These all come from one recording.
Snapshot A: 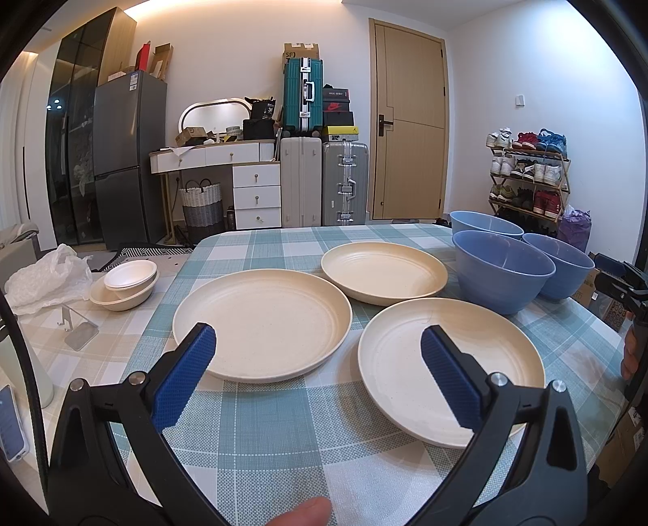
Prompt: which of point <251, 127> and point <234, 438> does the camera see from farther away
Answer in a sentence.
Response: Checking point <251, 127> against point <234, 438>, the farther from the camera turns out to be point <251, 127>.

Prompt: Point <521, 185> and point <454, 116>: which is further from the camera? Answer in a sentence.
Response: Of point <521, 185> and point <454, 116>, the one sitting further away is point <454, 116>.

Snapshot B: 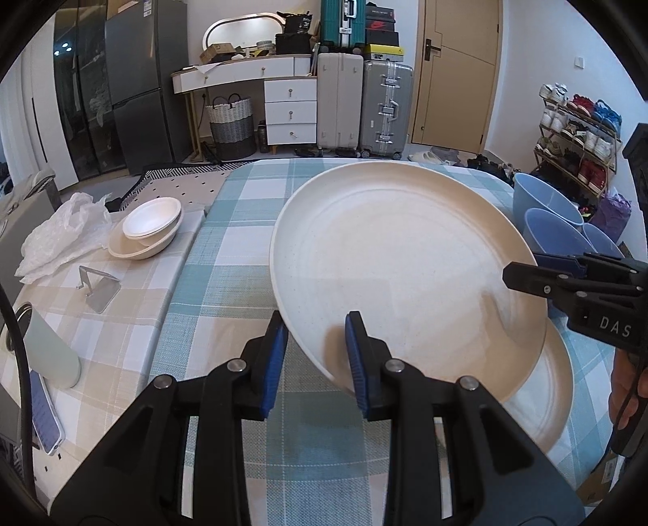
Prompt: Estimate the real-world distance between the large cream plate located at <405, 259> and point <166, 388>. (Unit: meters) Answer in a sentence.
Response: Point <166, 388> lies at a distance from the large cream plate located at <405, 259> of about 0.18 m.

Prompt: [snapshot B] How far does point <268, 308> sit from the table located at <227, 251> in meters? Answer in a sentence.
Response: Measured in 3D, the distance from the table located at <227, 251> to point <268, 308> is 0.12 m.

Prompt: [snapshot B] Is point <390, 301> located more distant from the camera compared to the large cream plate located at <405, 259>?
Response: Nope

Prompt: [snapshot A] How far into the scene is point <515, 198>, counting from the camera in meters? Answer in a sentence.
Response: Along the camera's viewing axis, point <515, 198> is 1.66 m out.

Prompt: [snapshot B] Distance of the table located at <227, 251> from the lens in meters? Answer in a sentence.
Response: From where the picture was taken, the table located at <227, 251> is about 0.35 m away.

